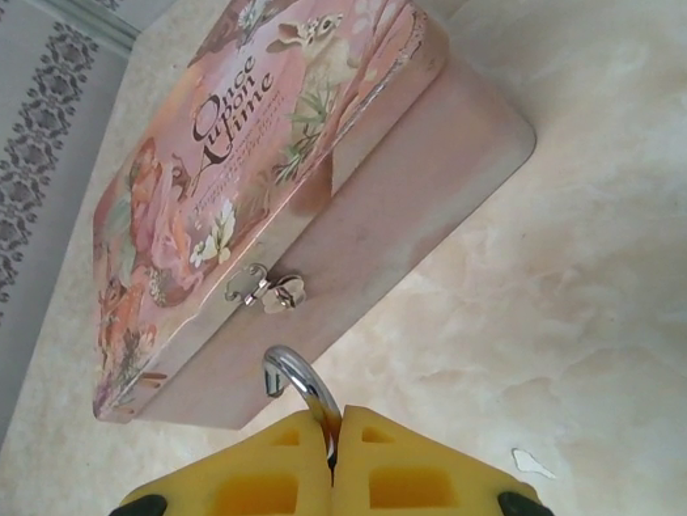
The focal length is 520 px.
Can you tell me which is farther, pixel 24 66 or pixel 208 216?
pixel 24 66

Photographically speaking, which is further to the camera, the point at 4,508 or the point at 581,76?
the point at 4,508

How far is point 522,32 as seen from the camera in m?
0.250

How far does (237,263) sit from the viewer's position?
0.207 metres

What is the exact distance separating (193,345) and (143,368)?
0.093 feet

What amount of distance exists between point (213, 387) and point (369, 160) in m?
0.147

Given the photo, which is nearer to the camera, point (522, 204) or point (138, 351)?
point (522, 204)

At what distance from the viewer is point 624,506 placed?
6.49 inches

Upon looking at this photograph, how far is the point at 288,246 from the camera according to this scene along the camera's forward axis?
0.208 m

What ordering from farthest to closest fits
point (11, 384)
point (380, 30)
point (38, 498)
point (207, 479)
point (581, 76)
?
1. point (11, 384)
2. point (38, 498)
3. point (581, 76)
4. point (380, 30)
5. point (207, 479)

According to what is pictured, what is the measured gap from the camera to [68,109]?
2.537 feet

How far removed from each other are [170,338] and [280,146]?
0.321 ft

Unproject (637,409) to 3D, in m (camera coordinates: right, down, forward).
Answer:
(0.095, 0.049, 0.170)

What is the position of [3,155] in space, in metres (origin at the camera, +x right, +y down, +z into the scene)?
(-0.486, -0.147, 0.707)

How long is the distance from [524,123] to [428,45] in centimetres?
7.0

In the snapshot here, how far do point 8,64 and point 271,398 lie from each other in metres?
0.715

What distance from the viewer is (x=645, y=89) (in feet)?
0.654

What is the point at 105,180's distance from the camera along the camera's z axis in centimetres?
66.3

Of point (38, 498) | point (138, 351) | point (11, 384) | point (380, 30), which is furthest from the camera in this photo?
point (11, 384)

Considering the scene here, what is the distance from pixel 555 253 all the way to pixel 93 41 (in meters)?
0.850

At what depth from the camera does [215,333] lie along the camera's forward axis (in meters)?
0.232

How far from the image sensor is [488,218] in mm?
232

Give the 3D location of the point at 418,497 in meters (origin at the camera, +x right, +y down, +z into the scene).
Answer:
(0.010, 0.034, 0.074)
